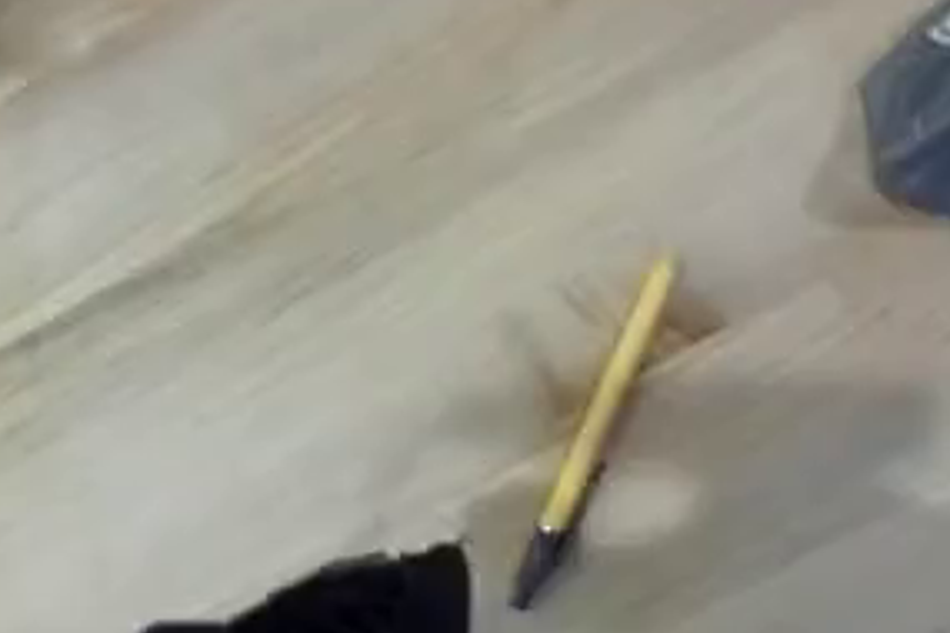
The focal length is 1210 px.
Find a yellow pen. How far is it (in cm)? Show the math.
Pixel: (618, 378)
Opposite edges: (523, 607), (666, 259)
Size in the image = √((666 − 523)² + (607 − 259)²) = 376 px
Real size ≈ 14.3 cm
Depth = focal length × real size ÷ size in the image = 1210 × 14.3 ÷ 376 = 46.0 cm
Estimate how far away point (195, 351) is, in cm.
49.1
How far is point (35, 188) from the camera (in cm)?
50.2
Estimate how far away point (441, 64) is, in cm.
48.0
